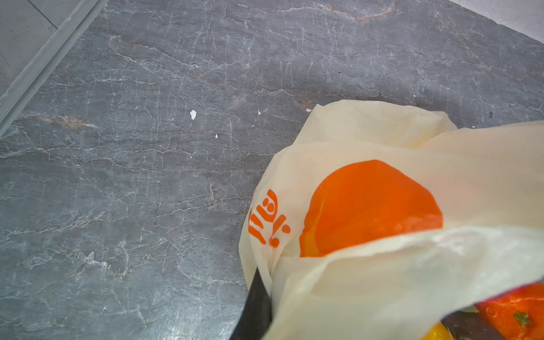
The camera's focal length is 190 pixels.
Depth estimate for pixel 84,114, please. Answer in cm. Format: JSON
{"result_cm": 19.1}
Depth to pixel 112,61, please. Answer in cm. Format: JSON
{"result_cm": 20.8}
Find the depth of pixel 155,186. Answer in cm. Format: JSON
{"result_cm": 18.3}
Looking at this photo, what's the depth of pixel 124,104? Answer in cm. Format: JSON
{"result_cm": 19.8}
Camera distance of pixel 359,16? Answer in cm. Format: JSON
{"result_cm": 27.0}
